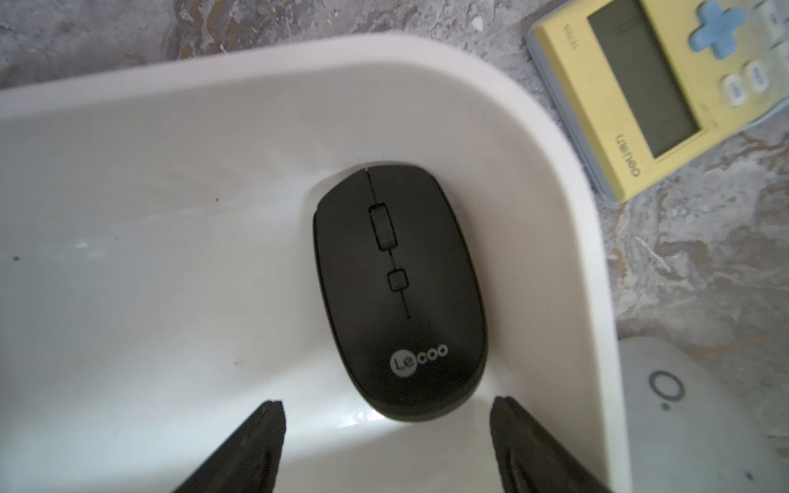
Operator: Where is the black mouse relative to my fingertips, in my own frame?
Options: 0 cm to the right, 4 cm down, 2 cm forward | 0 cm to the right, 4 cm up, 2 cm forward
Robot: 0 cm to the right, 4 cm up, 2 cm forward
